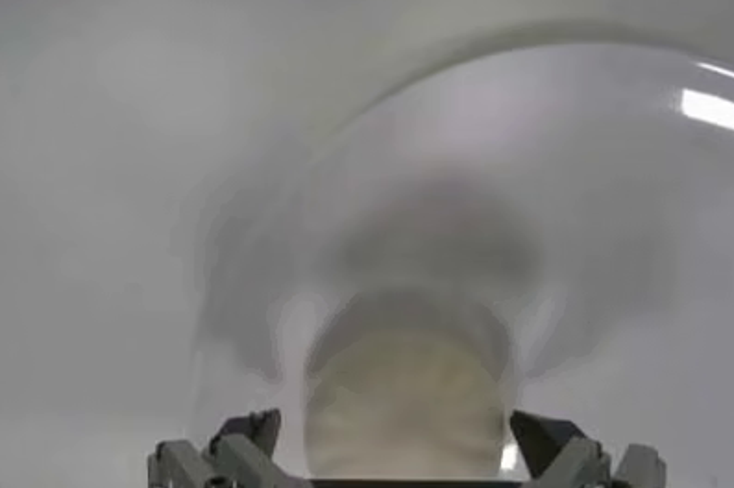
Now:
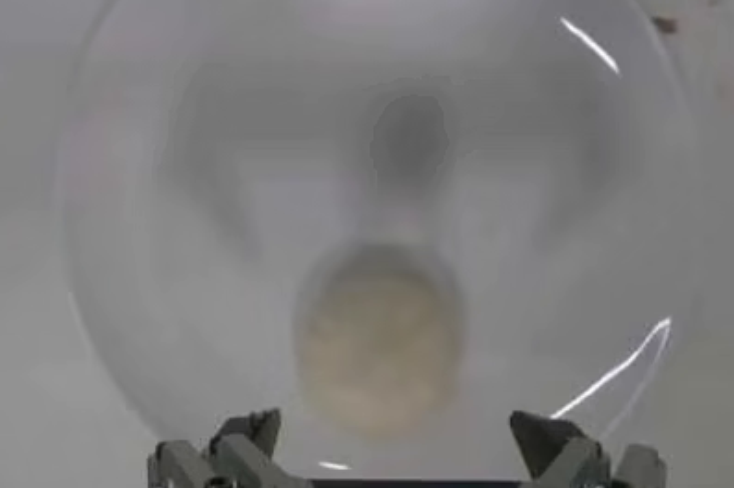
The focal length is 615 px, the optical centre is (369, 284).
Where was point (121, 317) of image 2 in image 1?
out of view
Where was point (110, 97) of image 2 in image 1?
[251, 311]
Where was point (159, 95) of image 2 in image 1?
[307, 305]
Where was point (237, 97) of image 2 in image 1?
[396, 304]
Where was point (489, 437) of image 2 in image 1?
out of view
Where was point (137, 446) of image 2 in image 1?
out of view
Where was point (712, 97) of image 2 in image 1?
out of view
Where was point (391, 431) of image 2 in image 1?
out of view
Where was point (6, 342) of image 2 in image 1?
out of view
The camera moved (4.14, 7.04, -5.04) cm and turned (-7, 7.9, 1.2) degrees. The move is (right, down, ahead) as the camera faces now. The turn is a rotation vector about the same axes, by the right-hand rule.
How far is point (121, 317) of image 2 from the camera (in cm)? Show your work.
Same point in image 1: out of view, so can't triangulate
Depth ≈ 29.8 cm
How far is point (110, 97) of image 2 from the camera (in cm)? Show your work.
Same point in image 1: (251, 311)
Lens distortion: small
Corrected for the turn = (251, 311) rotated by (7, -7.9, -1.2) degrees = (160, 239)
Parallax in y = 239 − 97 = 142 px
Pixels from centre = 239 − 284 = -45 px
Depth = (focal length × move down − pixels from centre × move ahead) / parallax = (615 × 7.04 − (-45) × (-5.04)) / 142 = (4329.6 − 226.8) / 142 = 4102.8 / 142 = 28.9 cm
